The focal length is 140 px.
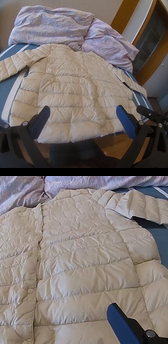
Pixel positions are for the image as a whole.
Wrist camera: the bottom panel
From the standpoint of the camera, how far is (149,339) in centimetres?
6.5

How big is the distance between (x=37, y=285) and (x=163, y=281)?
240 mm

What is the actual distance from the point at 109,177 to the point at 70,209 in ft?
0.762

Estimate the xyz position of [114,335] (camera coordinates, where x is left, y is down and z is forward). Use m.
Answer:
(-0.050, 0.105, 0.173)

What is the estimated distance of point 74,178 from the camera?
0.495m

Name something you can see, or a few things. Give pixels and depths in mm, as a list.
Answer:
- jacket (61, 266): 258 mm

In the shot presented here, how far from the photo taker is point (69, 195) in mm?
492

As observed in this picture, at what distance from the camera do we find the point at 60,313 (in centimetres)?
20.7

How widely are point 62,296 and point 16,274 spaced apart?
0.394 feet

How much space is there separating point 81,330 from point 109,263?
0.123 metres

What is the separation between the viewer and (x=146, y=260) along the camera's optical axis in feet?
0.827

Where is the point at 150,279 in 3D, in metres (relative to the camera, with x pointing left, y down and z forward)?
(-0.122, 0.032, 0.226)

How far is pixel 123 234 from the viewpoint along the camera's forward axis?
0.948ft

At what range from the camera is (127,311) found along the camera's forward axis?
0.650 feet

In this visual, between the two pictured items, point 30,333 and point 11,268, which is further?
point 11,268

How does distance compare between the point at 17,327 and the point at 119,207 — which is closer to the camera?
the point at 17,327

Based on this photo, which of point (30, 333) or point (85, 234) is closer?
point (30, 333)

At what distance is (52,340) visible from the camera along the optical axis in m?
0.182
